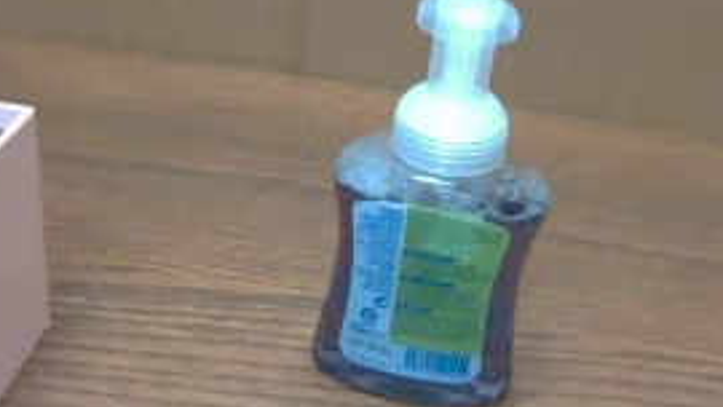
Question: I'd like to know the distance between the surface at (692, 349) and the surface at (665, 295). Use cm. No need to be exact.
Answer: 4 cm

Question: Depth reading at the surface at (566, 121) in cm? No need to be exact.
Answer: 62 cm

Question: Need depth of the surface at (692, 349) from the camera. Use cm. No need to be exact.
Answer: 41 cm

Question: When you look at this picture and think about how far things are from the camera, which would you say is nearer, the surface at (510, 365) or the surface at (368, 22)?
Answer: The surface at (510, 365)

